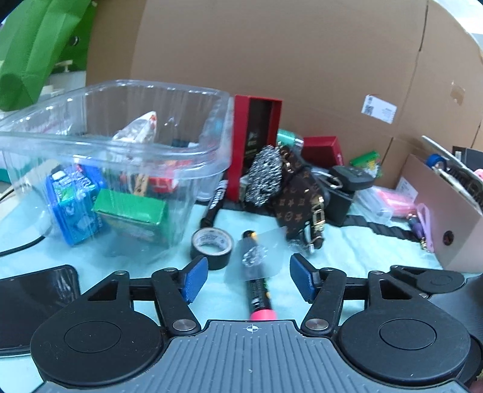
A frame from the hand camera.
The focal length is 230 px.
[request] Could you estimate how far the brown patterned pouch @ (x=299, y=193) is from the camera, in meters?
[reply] 0.261
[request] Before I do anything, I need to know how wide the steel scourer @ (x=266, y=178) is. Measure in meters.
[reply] 0.044
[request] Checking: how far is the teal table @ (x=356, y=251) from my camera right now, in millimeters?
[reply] 267
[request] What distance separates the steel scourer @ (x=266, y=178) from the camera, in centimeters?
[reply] 27.6
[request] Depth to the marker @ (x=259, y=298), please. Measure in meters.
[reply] 0.167
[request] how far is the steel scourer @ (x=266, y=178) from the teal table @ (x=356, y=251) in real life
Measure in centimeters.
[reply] 15.0
